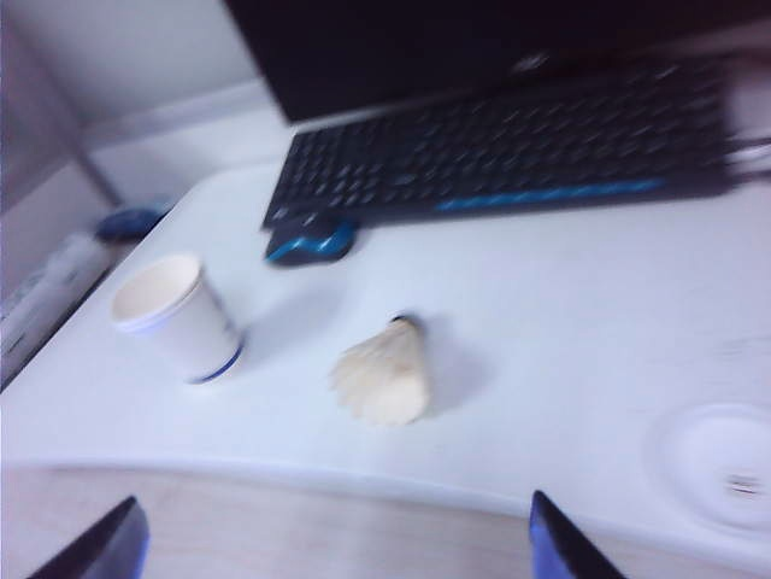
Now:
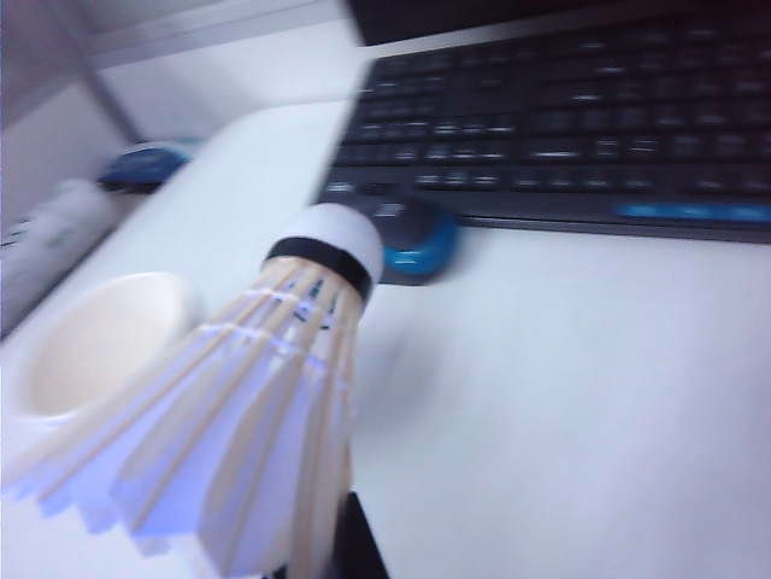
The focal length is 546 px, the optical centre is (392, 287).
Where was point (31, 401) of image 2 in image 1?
[121, 320]
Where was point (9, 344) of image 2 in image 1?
[53, 343]
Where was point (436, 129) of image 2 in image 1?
[337, 173]
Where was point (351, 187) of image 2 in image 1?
[286, 214]
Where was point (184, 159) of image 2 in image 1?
[162, 214]
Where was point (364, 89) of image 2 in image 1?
[290, 153]
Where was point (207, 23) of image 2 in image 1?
[176, 114]
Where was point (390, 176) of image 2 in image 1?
[311, 204]
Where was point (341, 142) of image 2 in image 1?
[278, 187]
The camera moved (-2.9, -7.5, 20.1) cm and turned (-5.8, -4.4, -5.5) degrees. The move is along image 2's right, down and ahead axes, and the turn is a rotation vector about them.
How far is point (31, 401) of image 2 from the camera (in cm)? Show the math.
Same point in image 1: (121, 320)
Lens distortion: small
Corrected for the turn = (121, 320) rotated by (5.8, 4.4, 5.5) degrees = (172, 241)
Parallax in y = 241 - 401 = -160 px
Pixels from centre = 241 - 287 = -46 px
Depth = (focal length × move down - pixels from centre × move ahead) / parallax = (546 × (-7.5) - (-46) × 20.1) / (-160) = (-4095 - (-924.6)) / (-160) = -3170.4 / (-160) = 19.8 cm
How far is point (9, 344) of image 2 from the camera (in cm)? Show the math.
Same point in image 1: (53, 343)
Lens distortion: small
Corrected for the turn = (53, 343) rotated by (5.8, 4.4, 5.5) degrees = (108, 257)
Parallax in x = 108 - 9 = 99 px
Pixels from centre = 108 - 392 = -284 px
Depth = (focal length × move right - pixels from centre × move ahead) / parallax = (546 × (-2.9) - (-284) × 20.1) / 99 = (-1583.4 - (-5708.4)) / 99 = 4125 / 99 = 41.7 cm
